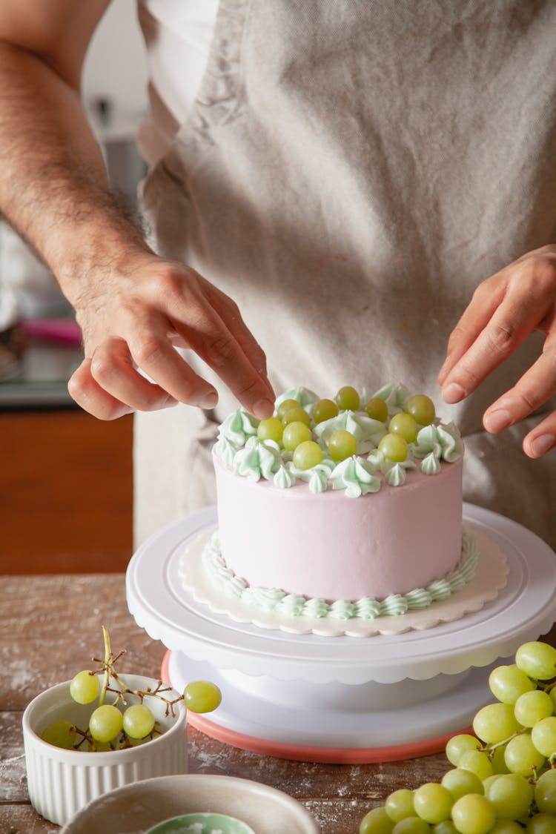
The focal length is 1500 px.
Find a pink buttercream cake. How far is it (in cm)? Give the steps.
Position in the image: (336, 511)
Edges: (219, 508), (461, 508)
Apparent size = 461 − 219 = 242 px
Real size ≈ 15.2 cm
Distance = focal length × real size / apparent size = 1500 × 15.2 / 242 = 94.2 cm
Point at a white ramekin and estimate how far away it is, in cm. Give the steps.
Position in the image: (101, 768)
Edges: (27, 769), (186, 729)
Apparent size = √((186 − 27)² + (769 − 729)²) = 164 px
Real size ≈ 8.8 cm
Distance = focal length × real size / apparent size = 1500 × 8.8 / 164 = 80.5 cm
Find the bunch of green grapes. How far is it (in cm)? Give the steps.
Position in the image: (118, 712)
Edges: (44, 729), (219, 691)
Apparent size = √((219 − 44)² + (729 − 691)²) = 179 px
Real size ≈ 9.9 cm
Distance = focal length × real size / apparent size = 1500 × 9.9 / 179 = 83.0 cm
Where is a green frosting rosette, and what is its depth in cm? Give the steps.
Position in the image: (353, 426)
Edges: (314, 427), (385, 432)
Apparent size = √((385 − 314)² + (432 − 427)²) = 71 px
Real size ≈ 4.6 cm
Distance = focal length × real size / apparent size = 1500 × 4.6 / 71 = 97.2 cm
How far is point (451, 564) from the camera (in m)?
0.971
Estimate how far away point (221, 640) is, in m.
0.892
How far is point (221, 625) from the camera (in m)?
0.915
